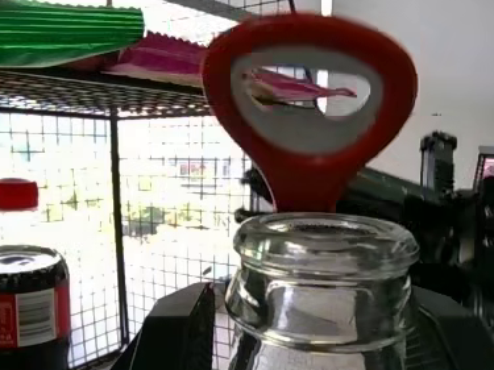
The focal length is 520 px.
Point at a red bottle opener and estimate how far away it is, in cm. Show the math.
Location: (308, 152)
Edges: (240, 146), (397, 44)
Apparent size = √((397 − 240)² + (146 − 44)²) = 187 px
Physical size ≈ 3.3 cm
Depth = focal length × physical size / apparent size = 520 × 3.3 / 187 = 9.2 cm
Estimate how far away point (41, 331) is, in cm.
29.6
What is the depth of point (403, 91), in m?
0.09
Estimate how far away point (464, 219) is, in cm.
16.0
